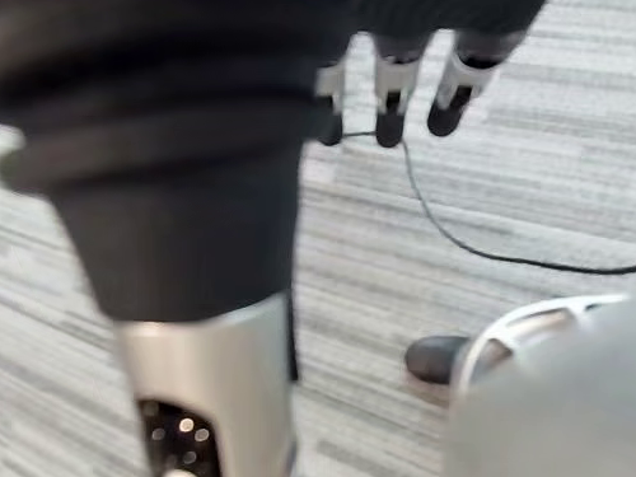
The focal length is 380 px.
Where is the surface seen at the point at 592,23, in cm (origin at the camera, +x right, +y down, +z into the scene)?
(37.1, -29.1, 50.4)

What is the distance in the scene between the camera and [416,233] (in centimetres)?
53.6

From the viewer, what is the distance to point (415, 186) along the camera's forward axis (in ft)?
1.79

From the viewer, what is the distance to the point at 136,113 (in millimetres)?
45

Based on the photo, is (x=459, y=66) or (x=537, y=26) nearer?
(x=459, y=66)

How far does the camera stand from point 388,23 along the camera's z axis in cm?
9.4

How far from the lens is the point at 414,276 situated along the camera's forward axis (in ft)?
1.73

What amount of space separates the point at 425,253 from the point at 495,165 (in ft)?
0.50

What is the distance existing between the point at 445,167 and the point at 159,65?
21.24 inches

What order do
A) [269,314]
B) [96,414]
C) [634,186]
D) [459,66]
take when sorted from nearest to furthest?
[269,314]
[459,66]
[634,186]
[96,414]

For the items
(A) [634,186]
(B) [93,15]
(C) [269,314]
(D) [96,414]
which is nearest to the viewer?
(B) [93,15]

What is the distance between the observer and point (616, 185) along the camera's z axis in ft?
1.56

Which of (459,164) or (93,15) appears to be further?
(459,164)

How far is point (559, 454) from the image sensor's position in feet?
0.52

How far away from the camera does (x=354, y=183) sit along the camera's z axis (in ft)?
1.89

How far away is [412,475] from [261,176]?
1.799 feet

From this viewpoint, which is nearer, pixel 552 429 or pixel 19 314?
pixel 552 429

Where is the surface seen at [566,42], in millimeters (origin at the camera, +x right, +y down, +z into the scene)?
(340, -268, 512)

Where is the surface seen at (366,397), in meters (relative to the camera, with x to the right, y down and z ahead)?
(0.067, 0.214, 0.520)

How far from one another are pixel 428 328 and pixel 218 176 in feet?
1.66

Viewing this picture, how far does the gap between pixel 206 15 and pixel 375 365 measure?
0.53 meters

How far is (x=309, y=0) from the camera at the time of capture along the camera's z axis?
0.05 m

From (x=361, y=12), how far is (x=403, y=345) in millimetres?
486
